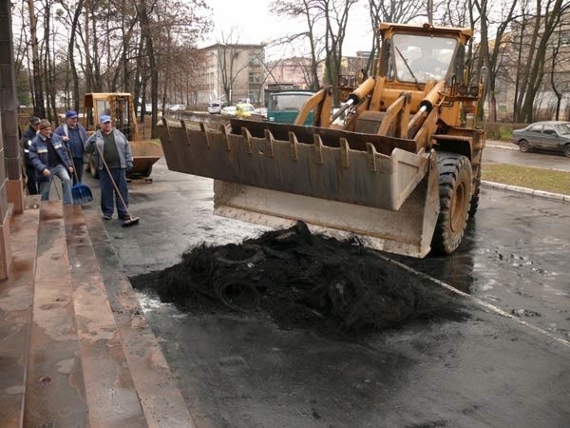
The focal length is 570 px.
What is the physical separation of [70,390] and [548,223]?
9.13 metres

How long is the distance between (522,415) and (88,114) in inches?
736

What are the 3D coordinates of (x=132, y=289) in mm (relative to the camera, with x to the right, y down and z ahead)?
(-1566, 776, 5883)

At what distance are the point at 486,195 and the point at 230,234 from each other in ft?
23.2

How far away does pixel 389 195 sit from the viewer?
5680mm

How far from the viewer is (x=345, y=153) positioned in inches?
228

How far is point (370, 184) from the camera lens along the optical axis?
18.9ft

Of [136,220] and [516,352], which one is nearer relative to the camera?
[516,352]

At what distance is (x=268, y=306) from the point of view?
546 cm

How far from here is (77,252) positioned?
6211 millimetres

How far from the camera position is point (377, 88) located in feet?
28.1

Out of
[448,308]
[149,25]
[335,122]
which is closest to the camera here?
[448,308]

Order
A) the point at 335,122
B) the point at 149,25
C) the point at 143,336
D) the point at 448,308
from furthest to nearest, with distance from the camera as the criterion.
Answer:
1. the point at 149,25
2. the point at 335,122
3. the point at 448,308
4. the point at 143,336

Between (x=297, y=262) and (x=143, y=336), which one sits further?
(x=297, y=262)

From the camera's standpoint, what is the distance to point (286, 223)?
719 cm

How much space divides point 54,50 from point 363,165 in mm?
38610

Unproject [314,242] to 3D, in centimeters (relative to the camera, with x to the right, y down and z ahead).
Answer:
(34, 32, 652)

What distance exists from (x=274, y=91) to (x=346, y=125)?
23.3 metres

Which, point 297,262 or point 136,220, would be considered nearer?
point 297,262

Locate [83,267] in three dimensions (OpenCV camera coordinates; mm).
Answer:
(-1995, 530, 5660)

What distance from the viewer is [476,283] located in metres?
6.55

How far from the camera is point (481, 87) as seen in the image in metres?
8.73

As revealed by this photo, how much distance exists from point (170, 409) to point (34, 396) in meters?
0.94
